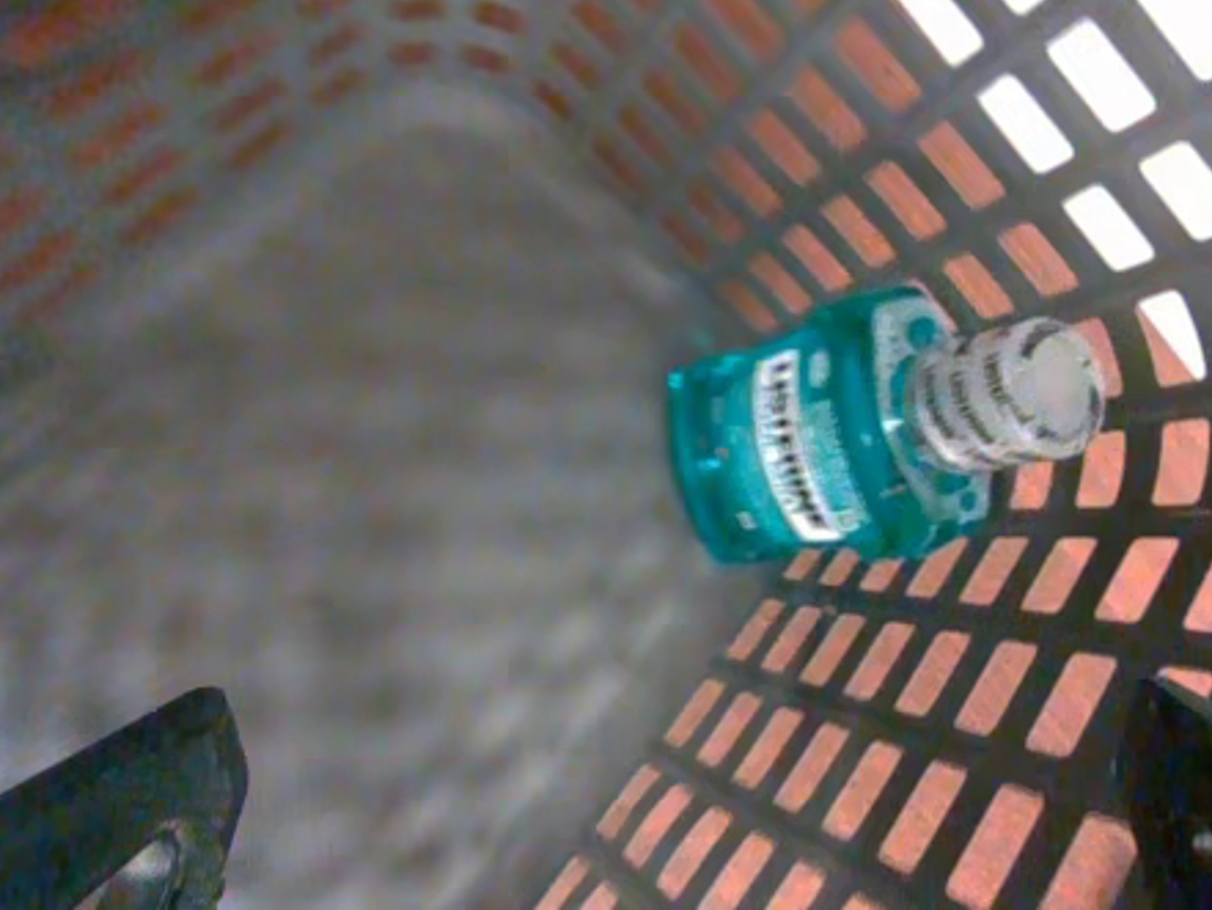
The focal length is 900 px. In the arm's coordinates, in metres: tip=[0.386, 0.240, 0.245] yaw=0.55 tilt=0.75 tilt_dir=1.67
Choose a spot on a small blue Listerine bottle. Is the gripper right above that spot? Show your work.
Small blue Listerine bottle: at (845, 427)
Going straight down, the gripper lands at: (428, 636)
Error right in the image ≈ 0.088 m
Error up in the image ≈ 0.059 m
Image right, in the arm's axes = (cos(yaw), sin(yaw)) = (cos(0.55), sin(0.55)) = (0.853, 0.523)
Image up, in the arm's axes = (-sin(yaw), cos(yaw)) = (-0.523, 0.853)
Move = error right × image right + error up × image up = 0.088 × (0.853, 0.523) + 0.059 × (-0.523, 0.853) = (0.044, 0.096) m
Goal = tip + move = (0.386, 0.240) + (0.044, 0.096) = (0.430, 0.336) m
Length of the move = √(0.044² + 0.096²) = 0.106 m
Lined up (within 0.02 m)? 0.106 ≥ 0.02, so no
